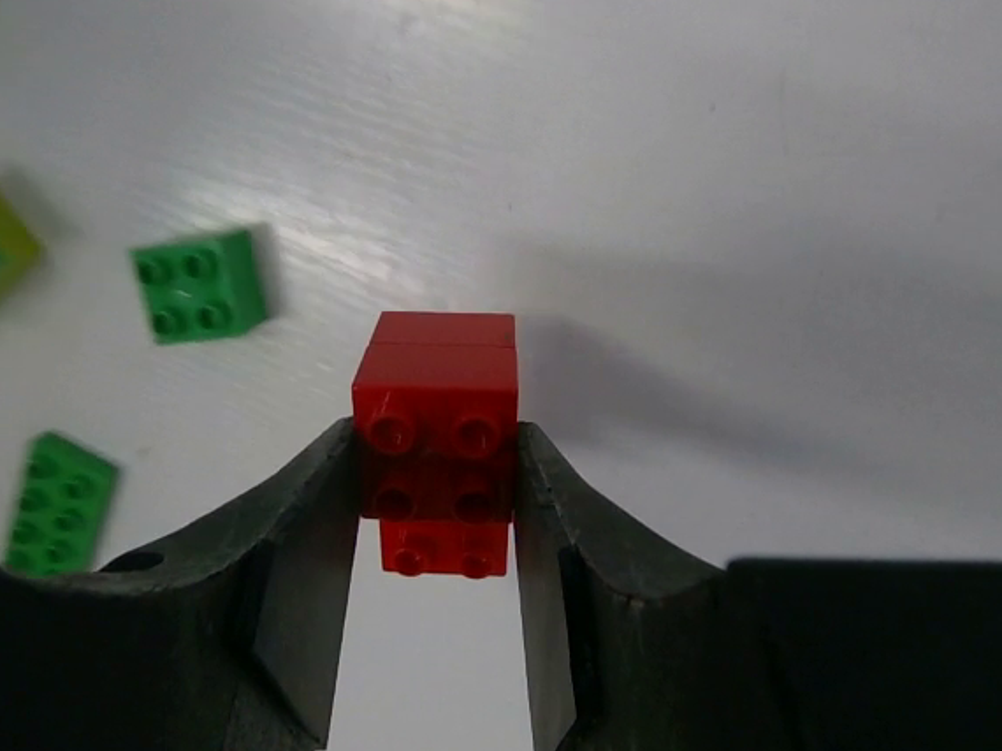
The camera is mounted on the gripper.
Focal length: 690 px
Looking from the camera, on which side of the green brick near (199, 284) would you fail to find the red lego near (419, 547), left or right? Answer in JSON.
Answer: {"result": "left"}
If the items were listed from top to bottom as they appear in the image, would the green brick near (199, 284) come before the red lego near (419, 547)? Answer in JSON.
Answer: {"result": "yes"}
Which piece, right or left, would the green brick near (199, 284) land in if the picture were sliced top to bottom at a point between the red lego near (419, 547) and the green brick near (199, 284)? Answer in JSON.
Answer: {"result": "left"}
